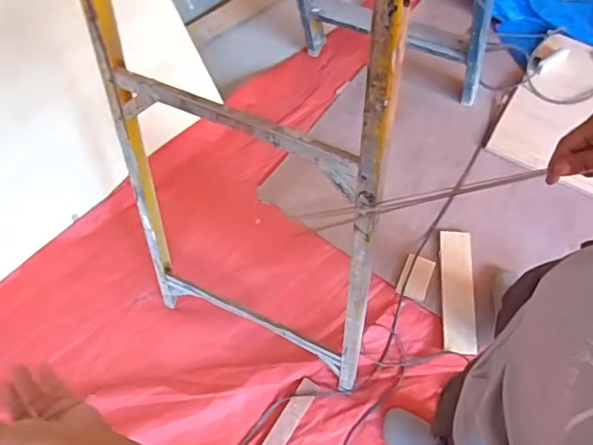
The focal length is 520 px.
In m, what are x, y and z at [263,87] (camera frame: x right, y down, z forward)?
(-0.109, -0.442, 1.694)

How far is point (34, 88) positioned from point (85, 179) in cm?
27.0

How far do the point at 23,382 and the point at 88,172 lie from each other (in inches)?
38.61

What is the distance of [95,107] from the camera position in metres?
1.351

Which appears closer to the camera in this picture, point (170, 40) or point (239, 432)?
point (239, 432)

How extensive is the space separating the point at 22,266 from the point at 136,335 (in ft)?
1.217

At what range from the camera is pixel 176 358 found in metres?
1.339

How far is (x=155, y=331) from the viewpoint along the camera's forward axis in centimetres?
137.4

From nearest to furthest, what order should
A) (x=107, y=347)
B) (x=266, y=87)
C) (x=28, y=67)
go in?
1. (x=28, y=67)
2. (x=107, y=347)
3. (x=266, y=87)

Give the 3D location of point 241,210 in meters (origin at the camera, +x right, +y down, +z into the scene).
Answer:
(-0.161, -0.035, 1.497)

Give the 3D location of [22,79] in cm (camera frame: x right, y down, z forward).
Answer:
(-65.6, -34.2, 123.8)

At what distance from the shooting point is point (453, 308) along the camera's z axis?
1.343 m

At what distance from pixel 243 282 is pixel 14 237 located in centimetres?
62.0

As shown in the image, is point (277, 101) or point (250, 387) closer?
point (250, 387)

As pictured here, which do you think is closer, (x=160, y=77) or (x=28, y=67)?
(x=28, y=67)

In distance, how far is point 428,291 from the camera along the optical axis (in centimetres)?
136.2

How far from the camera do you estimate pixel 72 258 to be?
1.428 m

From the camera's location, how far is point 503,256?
1.485 m

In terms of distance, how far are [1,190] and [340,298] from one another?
36.18 inches

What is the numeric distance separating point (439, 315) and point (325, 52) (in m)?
0.924

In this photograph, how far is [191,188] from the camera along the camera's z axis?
1511mm

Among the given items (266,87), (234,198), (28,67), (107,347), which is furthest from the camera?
(266,87)

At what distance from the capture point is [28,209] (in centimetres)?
137.7
